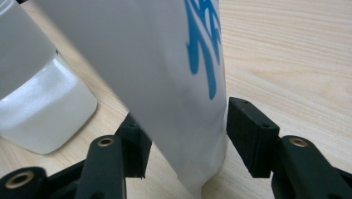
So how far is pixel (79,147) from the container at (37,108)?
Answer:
~0.05 m
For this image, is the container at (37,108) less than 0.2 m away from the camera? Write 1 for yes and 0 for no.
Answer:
1
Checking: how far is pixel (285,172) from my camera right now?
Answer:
~0.06 m
